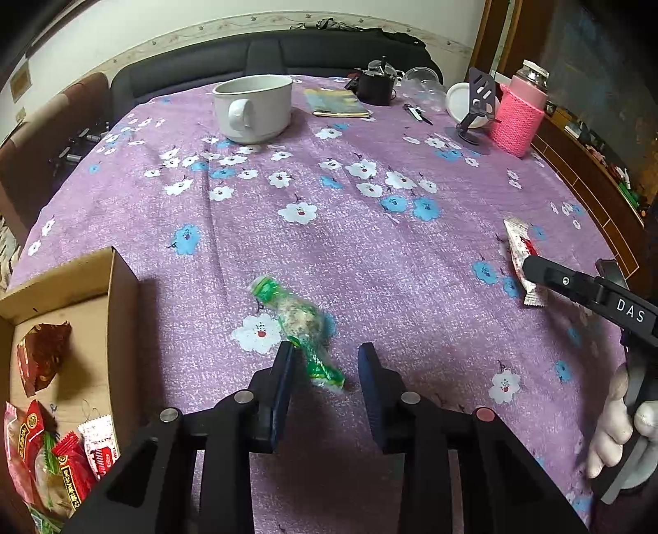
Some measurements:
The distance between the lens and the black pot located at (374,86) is 12 inches.
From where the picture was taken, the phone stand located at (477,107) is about 10 inches away.
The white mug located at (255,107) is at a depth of 7 inches.
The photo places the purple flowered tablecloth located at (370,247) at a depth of 7 inches.
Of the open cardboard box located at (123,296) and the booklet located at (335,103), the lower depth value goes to the open cardboard box.
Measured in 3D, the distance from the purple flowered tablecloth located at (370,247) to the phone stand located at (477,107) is 12 inches.
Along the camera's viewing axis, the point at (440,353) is 5 inches out.
